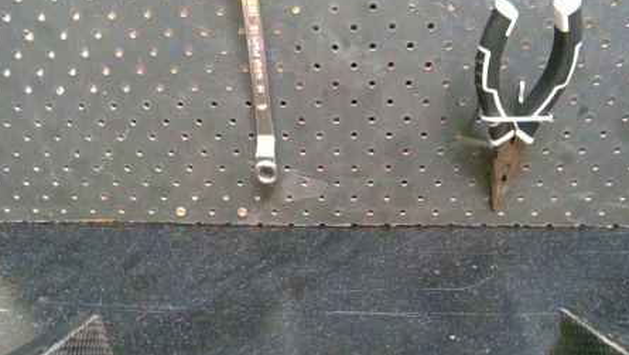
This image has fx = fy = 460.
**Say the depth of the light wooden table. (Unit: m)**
No light wooden table visible.

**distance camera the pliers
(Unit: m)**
0.318 m.

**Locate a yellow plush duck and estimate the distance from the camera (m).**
Yellow plush duck not visible.

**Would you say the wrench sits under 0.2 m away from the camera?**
No.

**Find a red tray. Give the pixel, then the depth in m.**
Not in the image.

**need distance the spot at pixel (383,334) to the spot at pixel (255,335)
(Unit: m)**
0.080 m.

